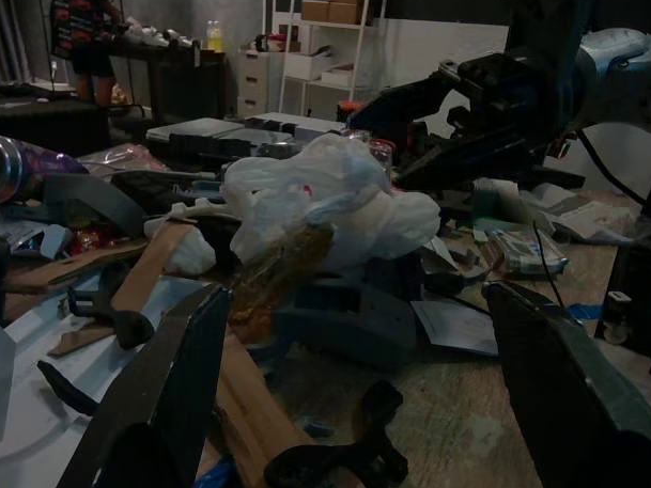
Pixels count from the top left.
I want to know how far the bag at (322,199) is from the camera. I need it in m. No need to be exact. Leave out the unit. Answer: 0.30
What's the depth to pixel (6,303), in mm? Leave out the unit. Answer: 327
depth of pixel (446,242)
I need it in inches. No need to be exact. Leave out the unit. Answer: 20
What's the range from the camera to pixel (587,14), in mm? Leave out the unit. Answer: 238
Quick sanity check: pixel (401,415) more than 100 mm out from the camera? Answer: Yep.
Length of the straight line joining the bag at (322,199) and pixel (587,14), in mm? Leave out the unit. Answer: 187
